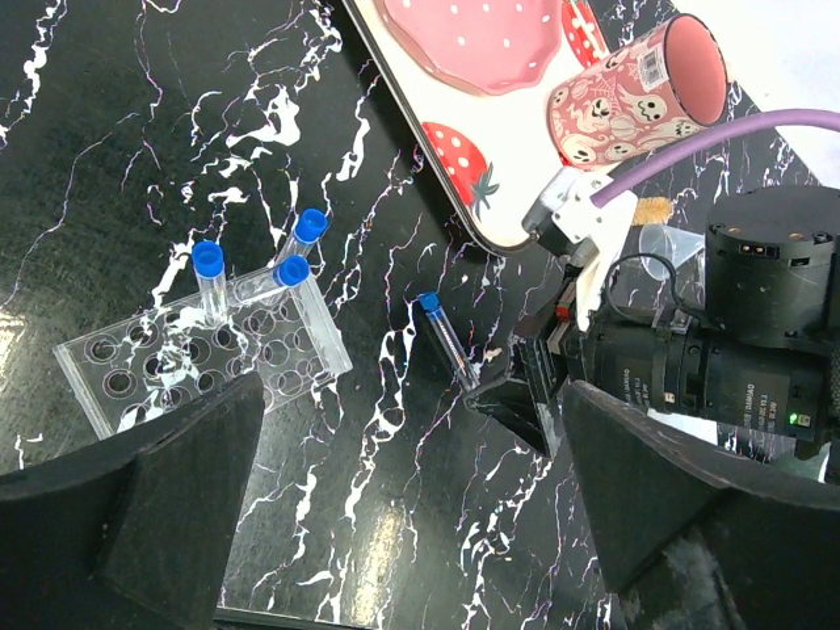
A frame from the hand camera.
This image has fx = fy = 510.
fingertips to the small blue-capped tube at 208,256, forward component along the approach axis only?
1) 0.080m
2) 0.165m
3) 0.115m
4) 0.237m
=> 1) 0.080m
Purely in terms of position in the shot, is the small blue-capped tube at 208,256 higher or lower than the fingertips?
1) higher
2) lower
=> 1) higher
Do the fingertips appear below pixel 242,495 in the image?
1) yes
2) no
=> 2) no
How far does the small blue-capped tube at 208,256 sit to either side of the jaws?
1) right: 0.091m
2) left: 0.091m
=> 2) left: 0.091m
